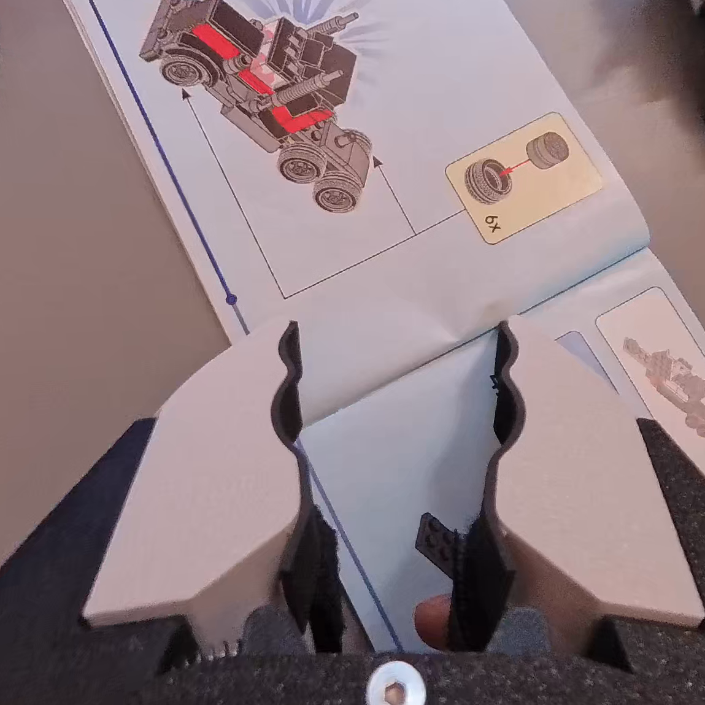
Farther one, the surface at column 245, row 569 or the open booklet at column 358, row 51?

Probably the open booklet at column 358, row 51.

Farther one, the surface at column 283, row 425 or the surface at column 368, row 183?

Probably the surface at column 368, row 183.

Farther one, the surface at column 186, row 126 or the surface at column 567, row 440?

Probably the surface at column 186, row 126.

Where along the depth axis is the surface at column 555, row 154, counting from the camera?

15.0cm.

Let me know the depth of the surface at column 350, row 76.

The depth is 16.1cm.

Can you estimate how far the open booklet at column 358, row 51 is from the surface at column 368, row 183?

I'd say 4.6cm.

